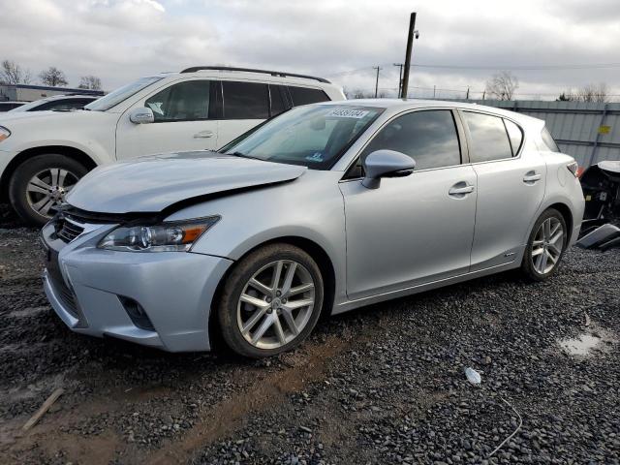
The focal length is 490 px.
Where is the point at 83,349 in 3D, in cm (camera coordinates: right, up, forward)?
(-136, -70, 295)

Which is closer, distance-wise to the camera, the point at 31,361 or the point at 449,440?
the point at 449,440

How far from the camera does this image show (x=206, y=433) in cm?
232

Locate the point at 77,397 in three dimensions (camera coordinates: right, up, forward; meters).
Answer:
(-1.19, -0.85, 2.52)

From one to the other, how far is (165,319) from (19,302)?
1736 mm

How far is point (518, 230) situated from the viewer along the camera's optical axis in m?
4.18

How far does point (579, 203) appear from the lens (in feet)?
15.5

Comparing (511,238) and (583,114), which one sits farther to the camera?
(583,114)

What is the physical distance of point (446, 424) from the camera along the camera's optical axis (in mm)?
2469

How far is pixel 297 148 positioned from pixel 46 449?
234cm

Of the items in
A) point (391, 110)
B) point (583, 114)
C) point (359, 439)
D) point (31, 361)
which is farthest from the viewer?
point (583, 114)

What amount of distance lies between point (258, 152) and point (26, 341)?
198 cm

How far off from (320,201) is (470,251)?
1496 millimetres

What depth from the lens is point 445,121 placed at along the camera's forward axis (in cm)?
385

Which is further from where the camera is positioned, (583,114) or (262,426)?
(583,114)

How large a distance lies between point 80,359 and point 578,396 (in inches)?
113

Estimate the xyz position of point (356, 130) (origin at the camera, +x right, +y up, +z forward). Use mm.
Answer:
(328, 714, 3422)

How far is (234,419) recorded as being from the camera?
8.00 ft

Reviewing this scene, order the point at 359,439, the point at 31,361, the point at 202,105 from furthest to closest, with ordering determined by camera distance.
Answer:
the point at 202,105, the point at 31,361, the point at 359,439

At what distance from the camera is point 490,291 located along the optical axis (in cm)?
442

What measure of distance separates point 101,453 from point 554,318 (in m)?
3.39

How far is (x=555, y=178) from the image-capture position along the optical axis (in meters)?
4.42

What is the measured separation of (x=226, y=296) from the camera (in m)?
2.67
